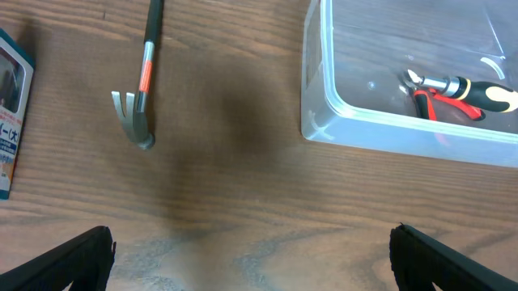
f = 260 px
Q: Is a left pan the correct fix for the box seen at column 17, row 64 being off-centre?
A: yes
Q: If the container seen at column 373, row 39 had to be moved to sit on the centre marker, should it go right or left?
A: left
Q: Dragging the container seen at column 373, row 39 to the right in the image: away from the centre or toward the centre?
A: away from the centre
